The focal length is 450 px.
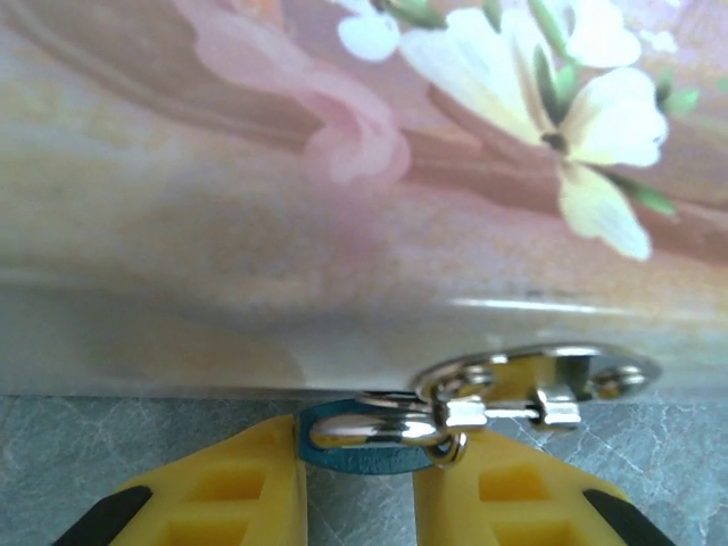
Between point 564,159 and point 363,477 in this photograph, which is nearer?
point 564,159

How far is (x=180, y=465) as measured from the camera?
70 mm

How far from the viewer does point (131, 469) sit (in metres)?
0.103

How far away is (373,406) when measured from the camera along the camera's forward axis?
2.34 inches

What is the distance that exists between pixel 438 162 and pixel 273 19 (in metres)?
0.021

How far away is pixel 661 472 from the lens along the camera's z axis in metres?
0.139

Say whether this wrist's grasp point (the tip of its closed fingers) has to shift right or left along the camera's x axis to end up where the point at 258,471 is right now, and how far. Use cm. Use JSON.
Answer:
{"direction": "left", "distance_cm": 1.7}

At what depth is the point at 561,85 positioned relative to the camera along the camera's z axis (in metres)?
0.049

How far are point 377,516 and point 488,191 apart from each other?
100 mm

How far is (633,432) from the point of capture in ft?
0.461

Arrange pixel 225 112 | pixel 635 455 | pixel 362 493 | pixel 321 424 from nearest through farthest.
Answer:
pixel 225 112
pixel 321 424
pixel 362 493
pixel 635 455

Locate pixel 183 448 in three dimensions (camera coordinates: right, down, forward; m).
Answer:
(-0.042, 0.042, 0.107)

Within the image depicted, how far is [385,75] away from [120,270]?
0.099 ft

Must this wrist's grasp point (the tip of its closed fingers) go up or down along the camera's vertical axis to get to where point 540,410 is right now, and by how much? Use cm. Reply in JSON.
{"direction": "up", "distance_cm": 1.9}

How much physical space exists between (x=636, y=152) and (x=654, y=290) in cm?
1.6

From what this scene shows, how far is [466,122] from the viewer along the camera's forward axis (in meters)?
0.045

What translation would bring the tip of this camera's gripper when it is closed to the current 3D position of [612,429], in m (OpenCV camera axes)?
(0.078, 0.014, 0.045)

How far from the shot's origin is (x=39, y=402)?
101mm

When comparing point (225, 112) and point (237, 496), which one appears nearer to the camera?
point (225, 112)

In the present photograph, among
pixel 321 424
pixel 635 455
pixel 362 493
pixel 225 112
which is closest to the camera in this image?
pixel 225 112

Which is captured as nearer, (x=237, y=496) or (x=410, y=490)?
(x=237, y=496)

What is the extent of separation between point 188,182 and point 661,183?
0.049m

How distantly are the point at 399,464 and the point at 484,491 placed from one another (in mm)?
14

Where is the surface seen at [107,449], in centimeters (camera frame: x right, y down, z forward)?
(-5.8, 4.1, 10.2)

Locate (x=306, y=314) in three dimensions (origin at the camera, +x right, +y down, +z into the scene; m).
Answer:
(-0.005, 0.004, 0.040)

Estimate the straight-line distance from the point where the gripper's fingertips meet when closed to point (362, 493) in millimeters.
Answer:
30

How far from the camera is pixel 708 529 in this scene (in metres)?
0.137
